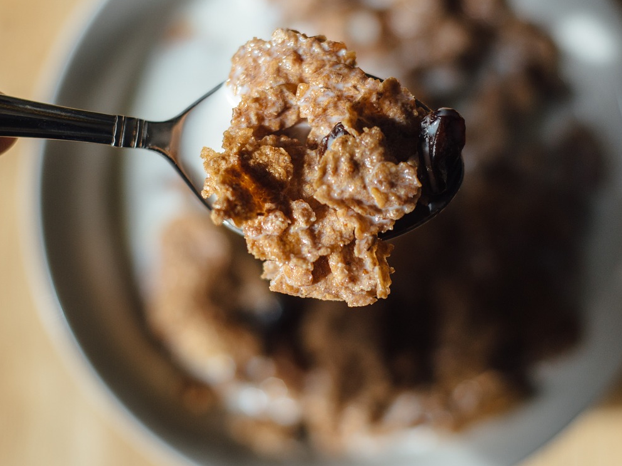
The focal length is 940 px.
> Checking: how far is the spoonful of cereal seen at (326, 166) from my camera right now?
16.1 cm or so.
> Taking 40 cm as the threshold, is the surface at (370, 138) beyond it from the camera?
No.
> how far away is the surface at (272, 80) from the camera in this shot
Close to 16.9 cm.
> Where along the depth axis is the surface at (259, 212), counting from the camera?
Its depth is about 16.3 cm.
> From the camera, how far is the surface at (338, 239)?
16.4 cm, roughly.
> Find the distance between the surface at (259, 212) and the spoonful of cereal seen at (326, 166).
Around 1.4 cm.
